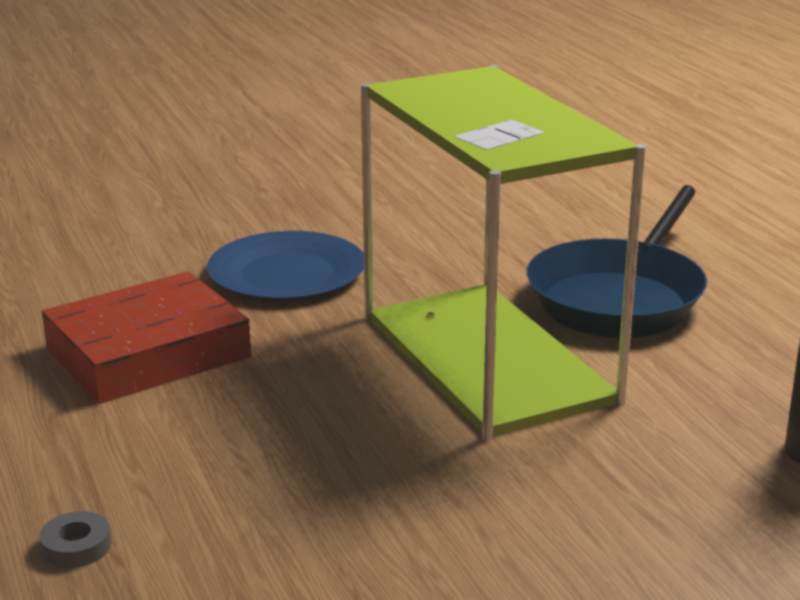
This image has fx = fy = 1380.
the box at <146, 335> → the plate at <286, 263> length:
0.35 m
estimated depth of the plate at <286, 263>:
1.98 m
the pan at <602, 278> depth from viewpoint:
1.93 m
